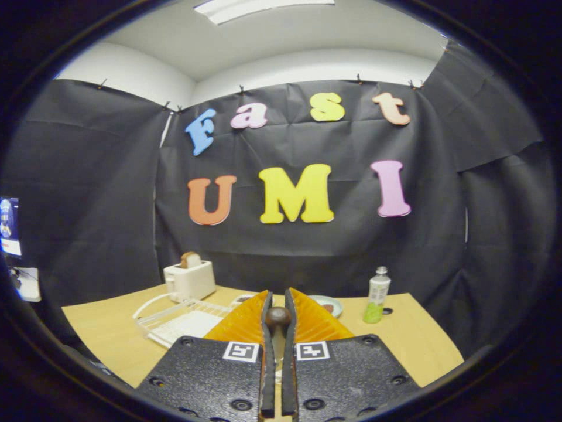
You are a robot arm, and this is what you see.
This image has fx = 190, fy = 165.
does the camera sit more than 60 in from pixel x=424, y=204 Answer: No
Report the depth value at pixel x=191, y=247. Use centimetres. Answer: 97.5 cm
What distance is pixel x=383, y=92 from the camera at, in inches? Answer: 30.4 in
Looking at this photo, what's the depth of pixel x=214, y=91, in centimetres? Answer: 112.8 cm
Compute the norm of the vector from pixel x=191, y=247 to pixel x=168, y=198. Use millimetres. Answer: 353 mm
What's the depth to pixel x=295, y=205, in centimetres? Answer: 87.9 cm
